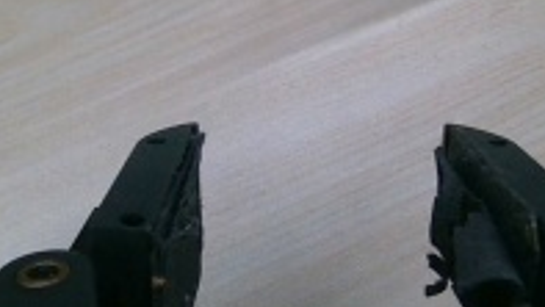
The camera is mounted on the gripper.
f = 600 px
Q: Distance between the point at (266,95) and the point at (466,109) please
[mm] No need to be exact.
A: 57
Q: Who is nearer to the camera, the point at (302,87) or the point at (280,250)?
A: point at (280,250)
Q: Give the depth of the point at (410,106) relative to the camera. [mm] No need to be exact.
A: 172
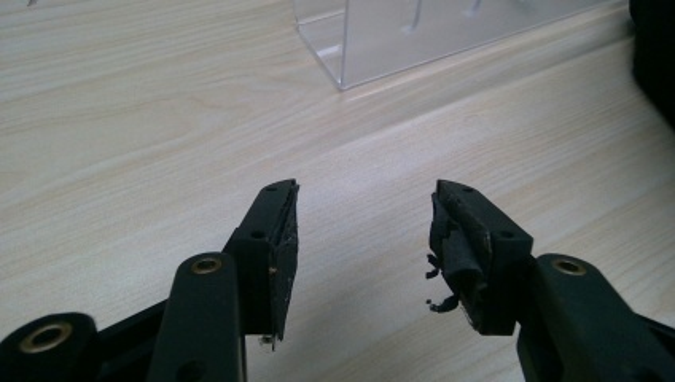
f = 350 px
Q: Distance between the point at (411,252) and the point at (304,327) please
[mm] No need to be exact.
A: 54
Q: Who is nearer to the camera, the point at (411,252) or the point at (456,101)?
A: point at (411,252)
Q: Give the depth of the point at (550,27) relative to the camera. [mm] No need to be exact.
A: 234
